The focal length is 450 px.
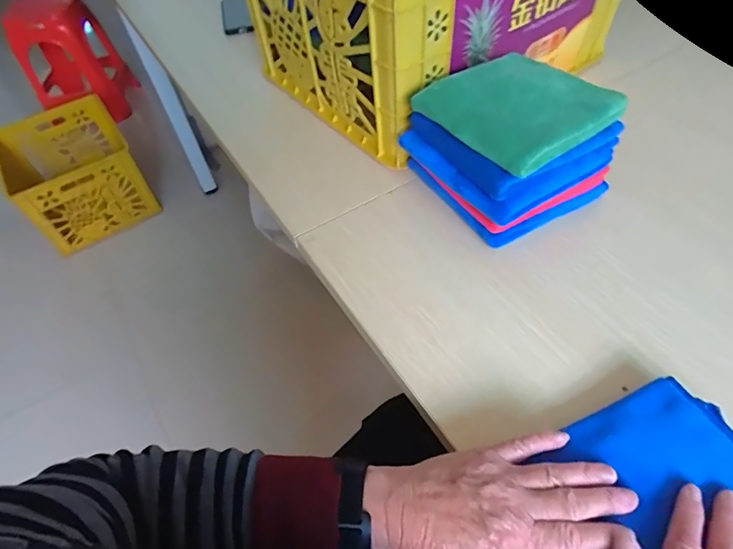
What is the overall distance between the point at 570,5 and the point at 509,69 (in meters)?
0.21

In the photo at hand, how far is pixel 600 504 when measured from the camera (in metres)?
0.30

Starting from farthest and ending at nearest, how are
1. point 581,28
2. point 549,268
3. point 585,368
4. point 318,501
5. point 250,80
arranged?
point 250,80 > point 581,28 > point 549,268 > point 585,368 > point 318,501

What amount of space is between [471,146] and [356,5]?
0.22 m

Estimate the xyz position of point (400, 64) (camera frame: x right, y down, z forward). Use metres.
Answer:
(0.038, -0.236, 0.502)

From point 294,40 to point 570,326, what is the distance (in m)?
0.55

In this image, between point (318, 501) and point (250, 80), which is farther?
point (250, 80)

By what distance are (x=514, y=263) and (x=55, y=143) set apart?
7.309 feet

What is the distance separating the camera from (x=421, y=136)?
518 millimetres

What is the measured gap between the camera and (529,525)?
297mm

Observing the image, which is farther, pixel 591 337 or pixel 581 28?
pixel 581 28

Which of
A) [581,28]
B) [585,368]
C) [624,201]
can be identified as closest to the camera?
[585,368]

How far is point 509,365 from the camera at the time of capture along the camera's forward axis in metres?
0.42

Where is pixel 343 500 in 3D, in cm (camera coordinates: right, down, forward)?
(-1.6, 15.5, 30.8)

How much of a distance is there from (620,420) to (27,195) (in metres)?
1.88

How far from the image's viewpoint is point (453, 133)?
1.504 ft

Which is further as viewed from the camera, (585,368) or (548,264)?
(548,264)

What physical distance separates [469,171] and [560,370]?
0.21 meters

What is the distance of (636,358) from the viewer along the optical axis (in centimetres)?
41.7

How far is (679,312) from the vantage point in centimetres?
48.6

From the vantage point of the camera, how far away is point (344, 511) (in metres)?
0.30

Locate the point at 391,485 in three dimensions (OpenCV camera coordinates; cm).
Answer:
(1.8, 15.2, 32.2)

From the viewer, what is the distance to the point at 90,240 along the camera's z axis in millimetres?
1785
